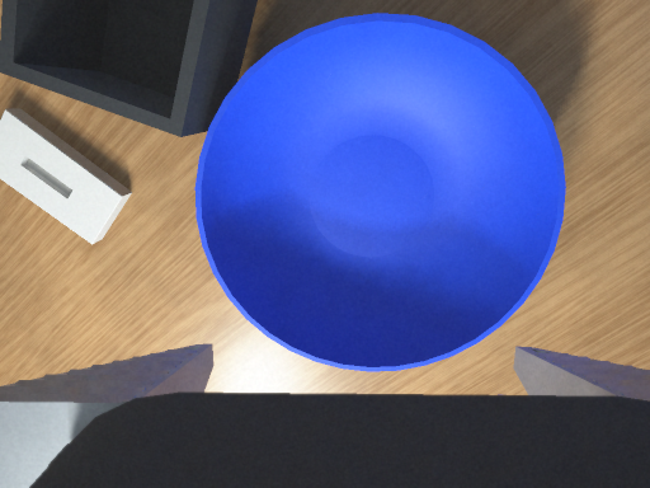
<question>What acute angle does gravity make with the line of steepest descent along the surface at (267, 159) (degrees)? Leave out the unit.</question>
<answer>52</answer>
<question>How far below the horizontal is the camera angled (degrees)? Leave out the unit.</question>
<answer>70</answer>
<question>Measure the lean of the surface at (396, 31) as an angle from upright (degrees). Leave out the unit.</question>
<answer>22</answer>
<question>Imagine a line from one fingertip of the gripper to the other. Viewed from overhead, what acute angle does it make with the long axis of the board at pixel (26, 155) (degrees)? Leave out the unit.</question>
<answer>39</answer>
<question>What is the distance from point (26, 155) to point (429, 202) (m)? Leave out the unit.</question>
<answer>0.24</answer>
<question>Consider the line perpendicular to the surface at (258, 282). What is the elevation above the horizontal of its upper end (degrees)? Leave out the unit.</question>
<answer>35</answer>
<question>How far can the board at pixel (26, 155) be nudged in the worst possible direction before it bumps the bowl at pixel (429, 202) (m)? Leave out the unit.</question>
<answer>0.07</answer>
